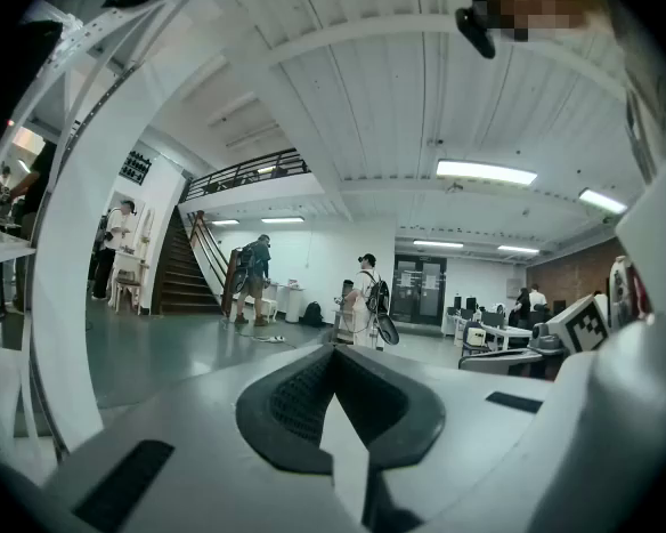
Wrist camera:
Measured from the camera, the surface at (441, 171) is 1.6 m away.
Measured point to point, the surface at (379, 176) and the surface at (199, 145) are 7.1 m apart.
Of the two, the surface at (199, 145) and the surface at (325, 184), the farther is the surface at (199, 145).
